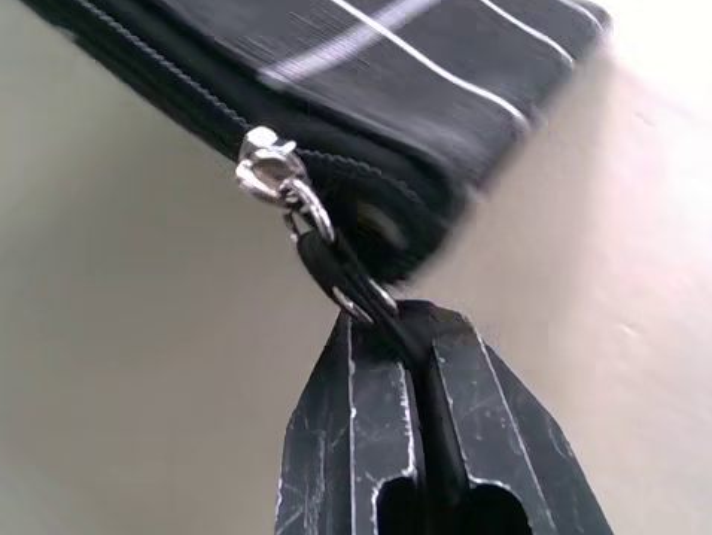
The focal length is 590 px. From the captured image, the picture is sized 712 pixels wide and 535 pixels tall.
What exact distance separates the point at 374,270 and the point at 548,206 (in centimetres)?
8.1

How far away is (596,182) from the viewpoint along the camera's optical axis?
15.3 cm

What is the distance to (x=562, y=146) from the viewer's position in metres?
0.156

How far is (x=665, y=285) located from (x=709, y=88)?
0.208 feet

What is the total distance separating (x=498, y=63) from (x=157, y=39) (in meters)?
0.070

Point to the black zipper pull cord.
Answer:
(344,277)

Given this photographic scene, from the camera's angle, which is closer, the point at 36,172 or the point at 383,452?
the point at 383,452

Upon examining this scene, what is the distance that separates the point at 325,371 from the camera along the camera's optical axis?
0.240 ft

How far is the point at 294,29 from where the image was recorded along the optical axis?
0.326ft

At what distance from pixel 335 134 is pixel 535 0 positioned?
0.312 feet

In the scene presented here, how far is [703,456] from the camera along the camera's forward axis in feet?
0.423

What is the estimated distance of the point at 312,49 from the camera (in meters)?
0.096

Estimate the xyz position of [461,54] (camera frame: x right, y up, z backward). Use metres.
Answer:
(0.021, 0.043, -0.118)

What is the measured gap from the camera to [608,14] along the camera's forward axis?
17.2 centimetres

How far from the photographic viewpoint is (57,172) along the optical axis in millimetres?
158

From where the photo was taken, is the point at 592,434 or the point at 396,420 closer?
the point at 396,420

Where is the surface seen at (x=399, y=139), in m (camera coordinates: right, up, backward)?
(0.006, 0.018, -0.084)

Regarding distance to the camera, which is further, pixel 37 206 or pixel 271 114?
pixel 37 206
